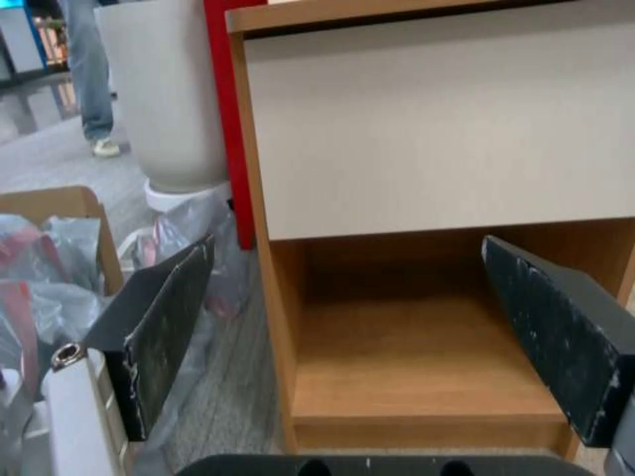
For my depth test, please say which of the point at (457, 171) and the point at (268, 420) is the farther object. point at (268, 420)
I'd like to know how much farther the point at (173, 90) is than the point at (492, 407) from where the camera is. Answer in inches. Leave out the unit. 17.1
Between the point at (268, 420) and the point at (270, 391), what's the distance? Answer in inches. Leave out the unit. 1.8
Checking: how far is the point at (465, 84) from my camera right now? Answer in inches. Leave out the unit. 10.5
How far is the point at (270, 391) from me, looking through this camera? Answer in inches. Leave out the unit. 22.3
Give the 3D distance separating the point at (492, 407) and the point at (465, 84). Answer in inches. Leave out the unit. 12.8
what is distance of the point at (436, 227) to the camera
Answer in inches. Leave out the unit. 12.6
